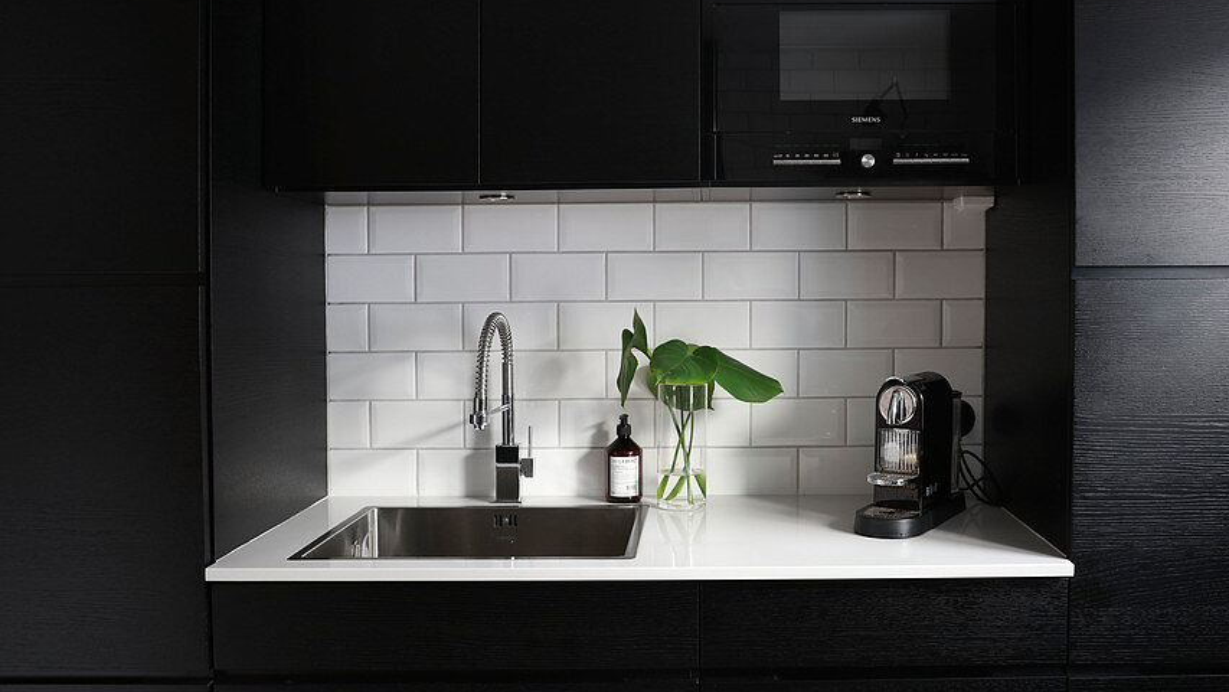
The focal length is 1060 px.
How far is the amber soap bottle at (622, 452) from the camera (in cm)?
212.5
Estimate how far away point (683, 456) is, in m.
2.152
